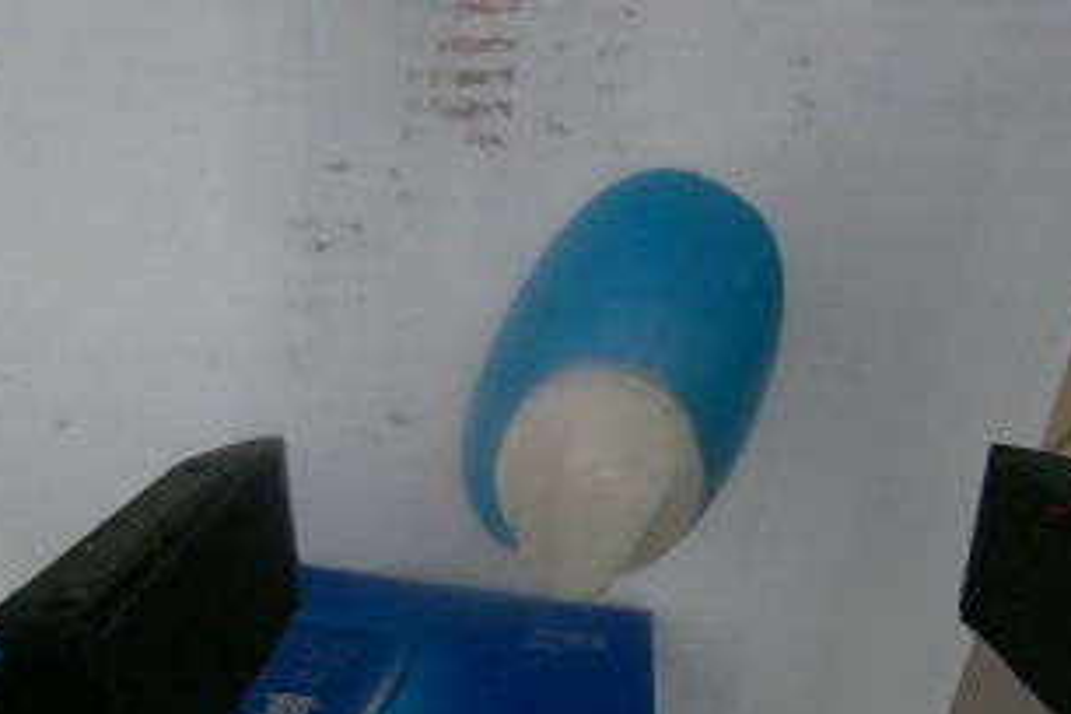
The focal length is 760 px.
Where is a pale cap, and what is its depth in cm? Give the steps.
Pixel: (600, 481)
Edge pixels: (509, 528), (686, 414)
Apparent size = √((686 − 509)² + (528 − 414)²) = 211 px
Physical size ≈ 3.5 cm
Distance from the camera = focal length × physical size ÷ apparent size = 760 × 3.5 ÷ 211 = 12.6 cm
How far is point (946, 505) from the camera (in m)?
0.313
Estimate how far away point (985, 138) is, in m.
0.270
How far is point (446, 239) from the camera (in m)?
0.296
